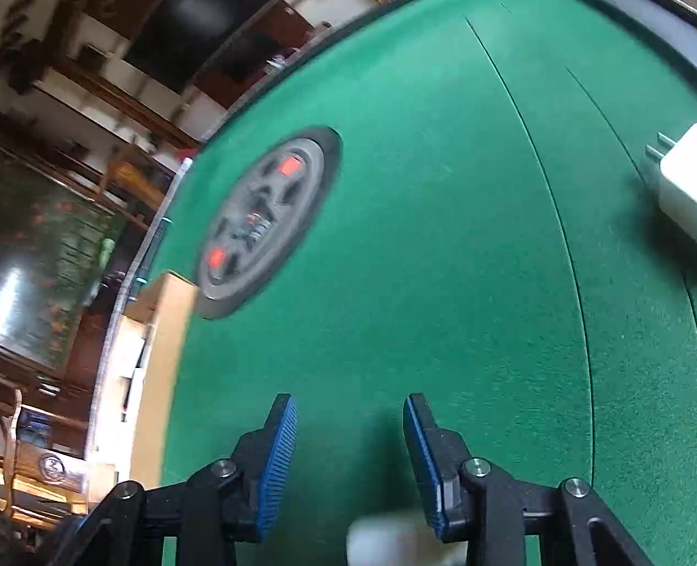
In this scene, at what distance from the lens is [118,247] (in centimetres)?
162.0

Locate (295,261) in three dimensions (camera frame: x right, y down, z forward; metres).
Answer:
(-0.038, -0.016, 0.244)

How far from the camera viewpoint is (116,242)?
1.620 meters

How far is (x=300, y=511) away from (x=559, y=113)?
0.264m

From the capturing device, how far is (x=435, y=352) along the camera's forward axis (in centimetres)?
14.2

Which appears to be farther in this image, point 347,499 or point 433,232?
point 433,232

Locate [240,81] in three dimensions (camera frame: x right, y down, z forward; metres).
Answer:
(-0.867, -1.654, 2.296)

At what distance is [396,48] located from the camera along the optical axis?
1.072ft

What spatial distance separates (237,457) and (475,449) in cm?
8.6

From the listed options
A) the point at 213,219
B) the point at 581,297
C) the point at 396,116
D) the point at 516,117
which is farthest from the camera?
the point at 213,219

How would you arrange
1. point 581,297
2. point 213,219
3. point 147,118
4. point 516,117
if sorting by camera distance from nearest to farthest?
point 581,297, point 516,117, point 213,219, point 147,118

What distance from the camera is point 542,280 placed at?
0.124 meters

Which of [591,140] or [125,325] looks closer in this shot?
[591,140]

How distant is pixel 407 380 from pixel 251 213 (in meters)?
0.257

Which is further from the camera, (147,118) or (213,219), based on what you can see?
(147,118)

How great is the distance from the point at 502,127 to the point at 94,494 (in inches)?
23.18

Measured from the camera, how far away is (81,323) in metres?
2.427

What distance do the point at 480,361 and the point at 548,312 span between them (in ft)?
0.113

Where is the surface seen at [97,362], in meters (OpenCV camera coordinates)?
(-2.326, 0.670, 2.440)

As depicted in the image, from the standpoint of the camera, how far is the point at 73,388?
217.1 cm

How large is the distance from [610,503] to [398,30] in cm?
50.4

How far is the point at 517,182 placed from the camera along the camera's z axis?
0.152 meters

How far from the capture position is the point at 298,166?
0.315m
